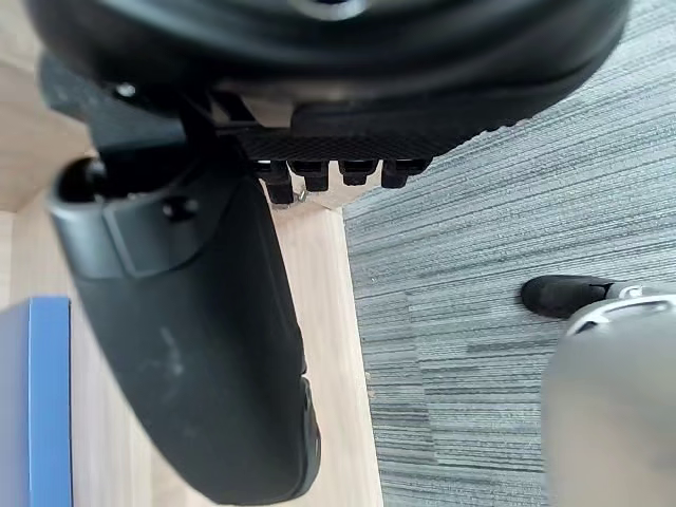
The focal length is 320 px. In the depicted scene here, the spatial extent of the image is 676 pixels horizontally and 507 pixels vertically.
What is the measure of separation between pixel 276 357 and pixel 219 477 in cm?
3.4

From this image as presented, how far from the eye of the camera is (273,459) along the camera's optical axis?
77 millimetres

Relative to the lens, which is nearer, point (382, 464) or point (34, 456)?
point (34, 456)

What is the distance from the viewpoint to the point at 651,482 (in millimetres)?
131

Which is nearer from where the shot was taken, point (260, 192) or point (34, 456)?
point (260, 192)

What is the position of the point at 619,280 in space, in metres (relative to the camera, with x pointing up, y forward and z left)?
(-0.035, 0.460, -0.399)

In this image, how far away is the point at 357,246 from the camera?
689 mm

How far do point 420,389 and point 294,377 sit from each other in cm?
58.0

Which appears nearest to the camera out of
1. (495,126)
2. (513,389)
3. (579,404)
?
(495,126)

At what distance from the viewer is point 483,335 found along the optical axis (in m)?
0.55

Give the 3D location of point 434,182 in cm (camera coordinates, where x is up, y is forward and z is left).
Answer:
(14.4, 61.8, -17.4)

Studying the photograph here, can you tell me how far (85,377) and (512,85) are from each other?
0.44m

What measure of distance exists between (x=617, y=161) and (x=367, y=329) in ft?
1.64

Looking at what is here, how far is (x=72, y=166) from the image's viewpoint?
5.2 centimetres

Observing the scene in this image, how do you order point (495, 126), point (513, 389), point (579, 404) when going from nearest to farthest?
point (495, 126) < point (579, 404) < point (513, 389)

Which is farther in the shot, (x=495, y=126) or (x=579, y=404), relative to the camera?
(x=579, y=404)

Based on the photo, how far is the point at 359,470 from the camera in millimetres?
590

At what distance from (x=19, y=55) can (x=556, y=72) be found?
0.38 metres

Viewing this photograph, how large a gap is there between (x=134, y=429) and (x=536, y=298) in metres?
0.55

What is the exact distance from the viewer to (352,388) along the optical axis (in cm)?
61.9

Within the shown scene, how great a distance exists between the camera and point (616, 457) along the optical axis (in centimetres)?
14.6

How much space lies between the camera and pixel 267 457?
0.248 ft

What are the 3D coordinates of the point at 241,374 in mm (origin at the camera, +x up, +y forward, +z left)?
(-23, 62, 20)
